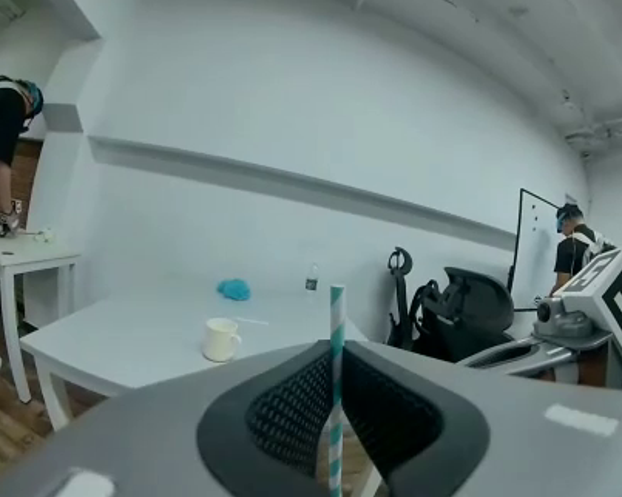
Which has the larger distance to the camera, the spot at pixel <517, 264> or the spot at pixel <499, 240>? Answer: The spot at pixel <499, 240>
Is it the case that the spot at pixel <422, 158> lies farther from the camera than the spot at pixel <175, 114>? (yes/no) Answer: Yes
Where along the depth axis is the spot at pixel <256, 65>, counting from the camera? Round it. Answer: 1.3 m
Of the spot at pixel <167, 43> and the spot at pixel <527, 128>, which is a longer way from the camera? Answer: The spot at pixel <527, 128>
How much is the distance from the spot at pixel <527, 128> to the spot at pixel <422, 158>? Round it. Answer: 1.8 m
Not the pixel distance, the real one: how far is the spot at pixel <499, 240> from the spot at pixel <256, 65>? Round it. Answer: 2.6 m
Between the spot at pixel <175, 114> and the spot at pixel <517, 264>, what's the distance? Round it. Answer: 2.5 m
